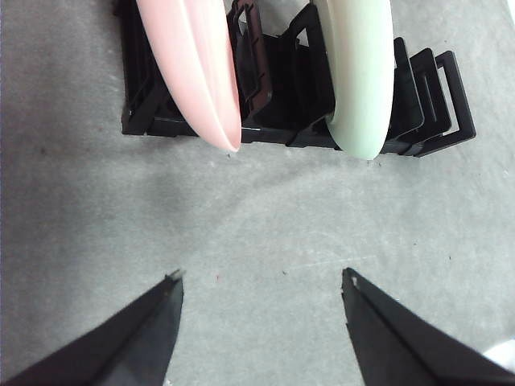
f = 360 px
Measured along the approach axis, the fingertips are short of the pink plate at [192, 65] by 8.2cm.
Measured along the approach axis, the fingertips are short of the rack at [278, 89] by 27.5cm.
In the eye-in-hand camera, the up/down gap between the gripper's aim and the pink plate at [192, 65] is 6.7cm up.
The side offset from the fingertips to the pink plate at [192, 65] works out to 3.5cm to the left.
To reach the rack at [278, 89], the hand has to go right.
